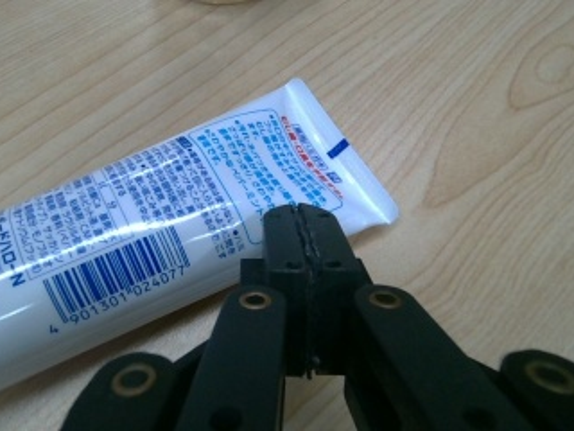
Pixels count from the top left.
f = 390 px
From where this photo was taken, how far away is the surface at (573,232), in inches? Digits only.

5.3

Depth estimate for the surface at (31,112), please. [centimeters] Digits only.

13.9

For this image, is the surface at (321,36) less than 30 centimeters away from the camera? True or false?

True.

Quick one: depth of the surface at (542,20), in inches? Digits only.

6.8

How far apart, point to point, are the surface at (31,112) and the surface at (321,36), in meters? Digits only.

0.118

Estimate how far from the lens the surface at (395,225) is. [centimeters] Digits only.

13.0

